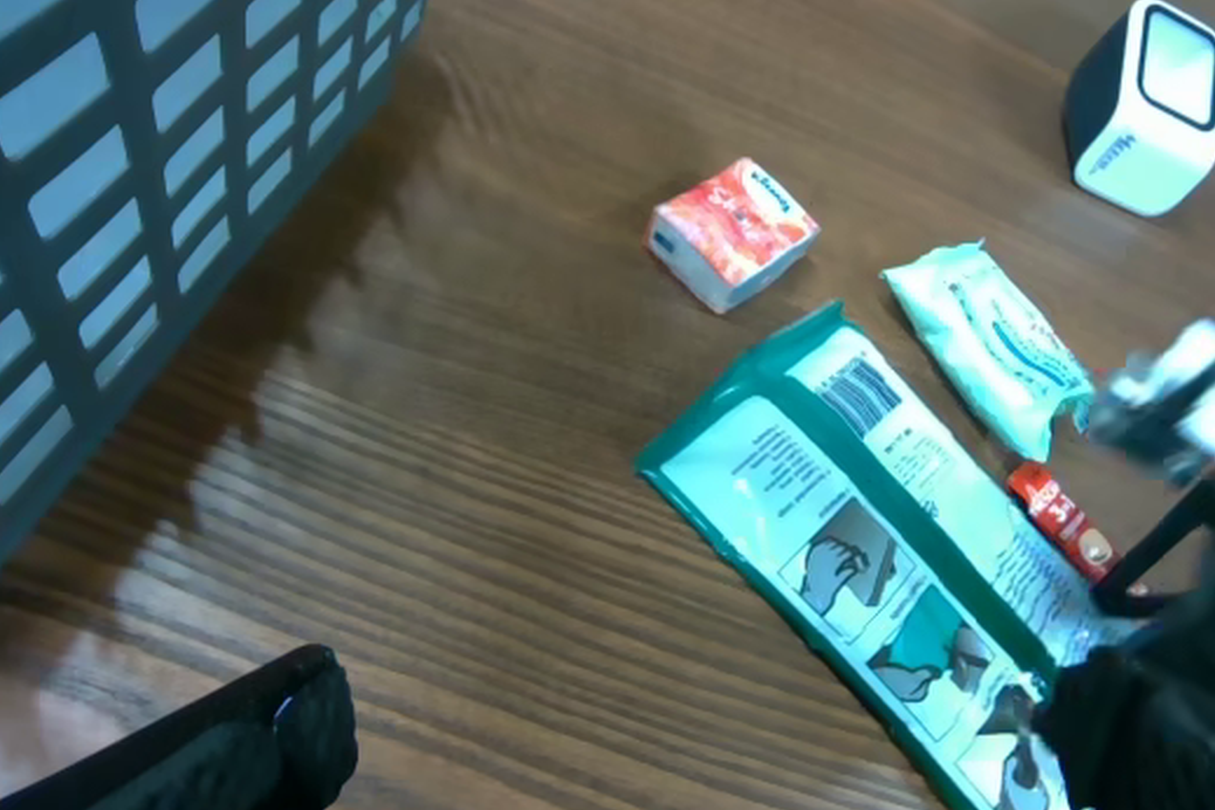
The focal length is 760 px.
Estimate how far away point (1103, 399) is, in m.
0.26
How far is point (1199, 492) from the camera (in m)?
0.30
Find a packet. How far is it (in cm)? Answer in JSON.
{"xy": [1012, 368], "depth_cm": 38.5}
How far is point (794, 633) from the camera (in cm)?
29.9
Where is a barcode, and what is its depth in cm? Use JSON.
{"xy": [857, 392], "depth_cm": 34.7}
